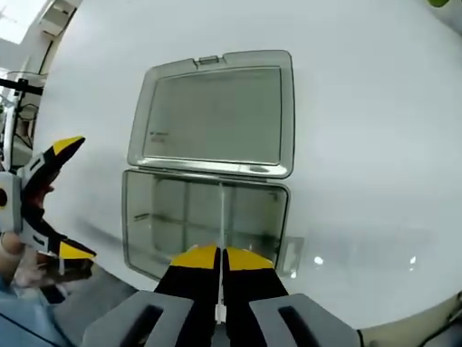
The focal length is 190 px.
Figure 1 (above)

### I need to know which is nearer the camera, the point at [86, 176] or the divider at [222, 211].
divider at [222, 211]

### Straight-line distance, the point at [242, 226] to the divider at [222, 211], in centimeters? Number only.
2.5

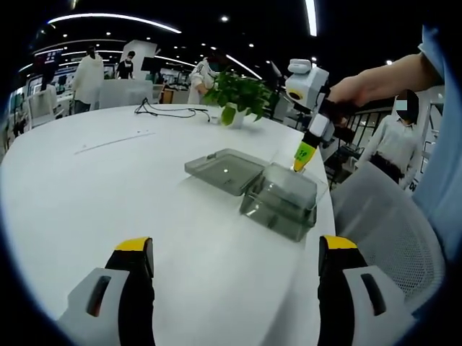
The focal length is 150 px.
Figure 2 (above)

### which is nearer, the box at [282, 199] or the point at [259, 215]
point at [259, 215]

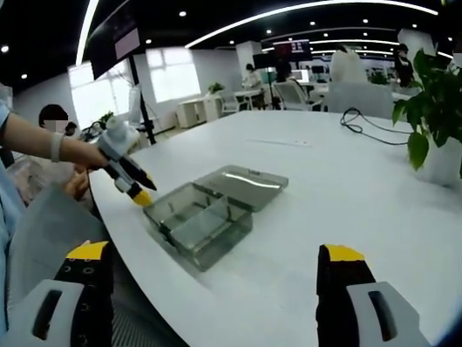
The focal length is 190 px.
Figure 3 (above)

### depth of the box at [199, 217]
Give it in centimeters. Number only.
26.9

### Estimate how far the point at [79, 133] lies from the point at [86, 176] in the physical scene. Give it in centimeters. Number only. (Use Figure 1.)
9.1

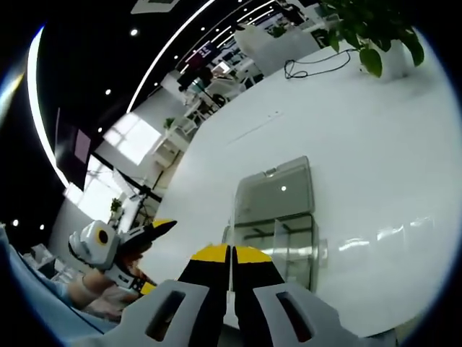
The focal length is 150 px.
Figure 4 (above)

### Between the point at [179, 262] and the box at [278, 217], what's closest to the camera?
box at [278, 217]

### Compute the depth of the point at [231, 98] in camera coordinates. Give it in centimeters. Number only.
210.4

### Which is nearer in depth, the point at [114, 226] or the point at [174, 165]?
point at [114, 226]

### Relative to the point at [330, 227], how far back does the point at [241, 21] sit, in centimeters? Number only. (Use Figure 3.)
318.4

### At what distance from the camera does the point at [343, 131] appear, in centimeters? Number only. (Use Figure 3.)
64.0

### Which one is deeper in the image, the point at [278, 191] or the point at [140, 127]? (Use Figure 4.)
point at [140, 127]

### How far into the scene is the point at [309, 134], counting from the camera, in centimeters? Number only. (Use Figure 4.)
32.4

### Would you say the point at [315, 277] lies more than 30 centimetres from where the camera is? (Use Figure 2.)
Nope

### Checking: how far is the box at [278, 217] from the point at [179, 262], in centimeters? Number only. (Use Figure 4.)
33.9

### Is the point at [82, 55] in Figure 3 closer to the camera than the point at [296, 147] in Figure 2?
Nope

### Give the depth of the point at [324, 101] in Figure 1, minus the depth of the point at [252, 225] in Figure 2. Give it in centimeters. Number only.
-5.6

